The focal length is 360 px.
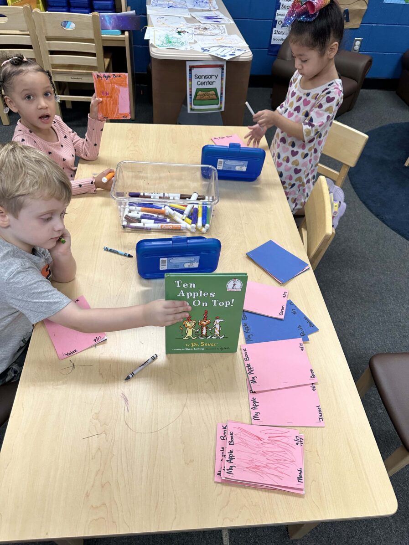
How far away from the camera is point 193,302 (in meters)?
0.82

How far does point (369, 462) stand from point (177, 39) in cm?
246

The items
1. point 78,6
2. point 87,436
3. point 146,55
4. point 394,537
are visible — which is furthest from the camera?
point 146,55

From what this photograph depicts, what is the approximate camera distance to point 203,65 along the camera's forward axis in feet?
7.20

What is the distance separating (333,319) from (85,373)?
1461mm

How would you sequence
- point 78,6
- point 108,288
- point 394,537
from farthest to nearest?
1. point 78,6
2. point 394,537
3. point 108,288

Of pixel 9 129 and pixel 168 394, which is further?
pixel 9 129

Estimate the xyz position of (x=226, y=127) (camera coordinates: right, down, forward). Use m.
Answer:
(0.11, -0.73, 1.80)

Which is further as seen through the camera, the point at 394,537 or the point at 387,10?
the point at 387,10

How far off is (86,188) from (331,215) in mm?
902

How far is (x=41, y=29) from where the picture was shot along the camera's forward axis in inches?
98.7

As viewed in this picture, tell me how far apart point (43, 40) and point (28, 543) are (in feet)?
9.76

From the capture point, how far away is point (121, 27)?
86.3 inches

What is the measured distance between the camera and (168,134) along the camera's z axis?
1.75 m

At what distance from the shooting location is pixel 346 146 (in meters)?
1.63

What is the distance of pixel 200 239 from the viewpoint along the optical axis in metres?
1.04

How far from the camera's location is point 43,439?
0.77 m

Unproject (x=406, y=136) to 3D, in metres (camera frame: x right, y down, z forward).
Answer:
(1.88, -1.27, 3.34)

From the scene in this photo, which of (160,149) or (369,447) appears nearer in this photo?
(369,447)

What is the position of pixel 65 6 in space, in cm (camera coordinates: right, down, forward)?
(-115, -222, 298)

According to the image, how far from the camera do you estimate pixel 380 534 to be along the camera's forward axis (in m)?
1.31

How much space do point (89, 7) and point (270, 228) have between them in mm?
2925

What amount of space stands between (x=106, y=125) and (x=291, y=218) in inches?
40.7
